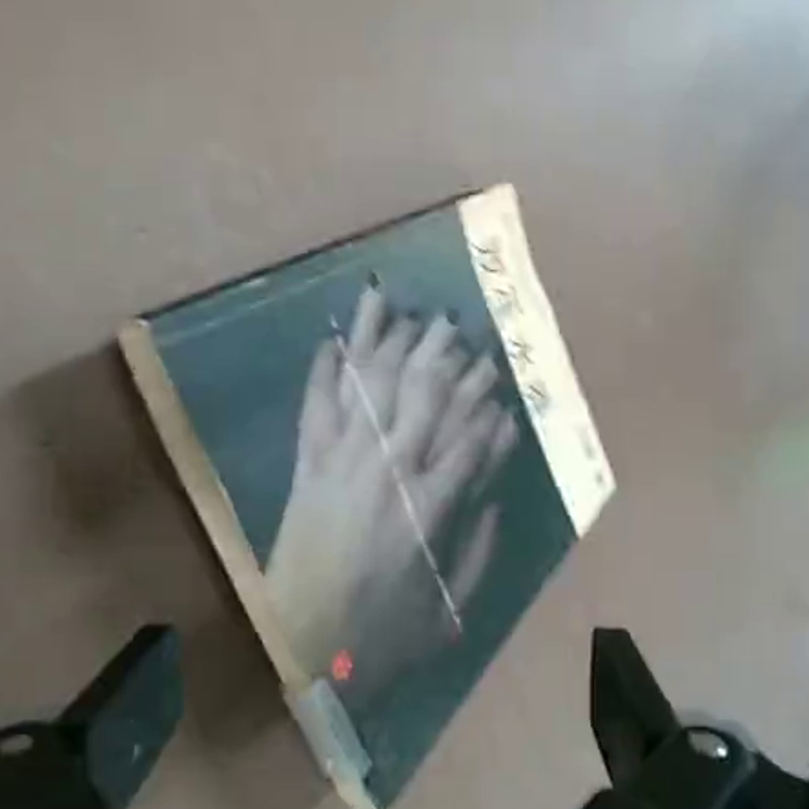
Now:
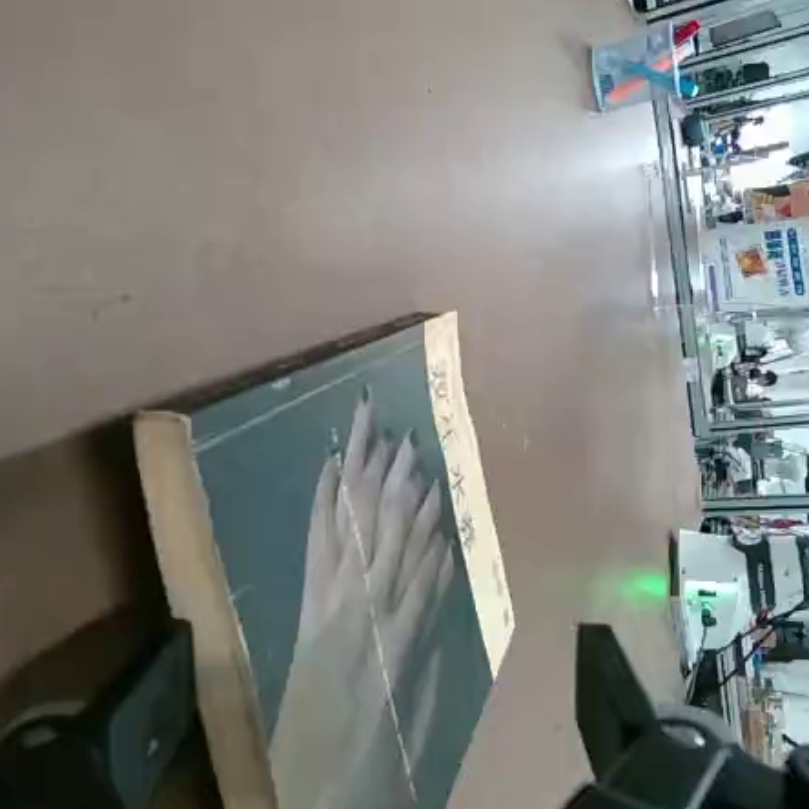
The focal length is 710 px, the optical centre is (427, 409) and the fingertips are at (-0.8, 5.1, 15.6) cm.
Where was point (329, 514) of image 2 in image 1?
[329, 388]
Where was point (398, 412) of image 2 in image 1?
[427, 292]
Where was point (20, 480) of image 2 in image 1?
[62, 384]
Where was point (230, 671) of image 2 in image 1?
[221, 517]
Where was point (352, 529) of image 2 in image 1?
[361, 401]
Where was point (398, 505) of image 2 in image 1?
[427, 377]
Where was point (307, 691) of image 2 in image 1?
[308, 535]
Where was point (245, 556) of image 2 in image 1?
[223, 428]
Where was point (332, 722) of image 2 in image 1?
[344, 559]
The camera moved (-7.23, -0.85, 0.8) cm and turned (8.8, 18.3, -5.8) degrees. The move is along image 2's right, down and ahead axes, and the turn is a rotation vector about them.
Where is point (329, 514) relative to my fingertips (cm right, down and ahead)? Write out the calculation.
Match in image 1: (329, 388)
Lens distortion: small
With the camera's turn undone = (329, 388) rotated by (-8.8, -18.3, 5.8) degrees = (74, 478)
Parallax in x = 74 - 329 = -255 px
Pixels from centre = 74 - 427 = -353 px
Depth = (focal length * move right - pixels from centre * move ahead) / parallax = (710 * (-7.23) - (-353) * 0.8) / (-255) = (-5133.3 - (-282.4)) / (-255) = -4850.9 / (-255) = 19.0 cm
Right of the camera = (x - centre x) * depth / focal length = (329 - 427) * 19.0 / 710 = -2.6 cm
Down from the camera = (y - centre y) * depth / focal length = (514 - 409) * 19.0 / 710 = 2.8 cm
Offset = (right, down, depth) - fingertips = (-2.6, 2.8, 19.0) - (-0.8, 5.1, 15.6) = (-1.8, -2.3, 3.4) cm
Would the fingertips close on that exact spot? no
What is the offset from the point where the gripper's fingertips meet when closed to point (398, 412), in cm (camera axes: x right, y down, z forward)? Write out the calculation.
Match in image 1: (427, 292)
Lens distortion: small
With the camera's turn undone = (427, 292) rotated by (-8.8, -18.3, 5.8) degrees = (201, 388)
Parallax in x = 201 - 398 = -197 px
Pixels from centre = 201 - 427 = -226 px
Depth = (focal length * move right - pixels from centre * move ahead) / parallax = (710 * (-7.23) - (-226) * 0.8) / (-197) = (-5133.3 - (-180.8)) / (-197) = -4952.5 / (-197) = 25.1 cm
Right of the camera = (x - centre x) * depth / focal length = (398 - 427) * 25.1 / 710 = -1.0 cm
Down from the camera = (y - centre y) * depth / focal length = (412 - 409) * 25.1 / 710 = 0.1 cm
Offset = (right, down, depth) - fingertips = (-1.0, 0.1, 25.1) - (-0.8, 5.1, 15.6) = (-0.2, -5.0, 9.5) cm
Would the fingertips close on that exact spot? no
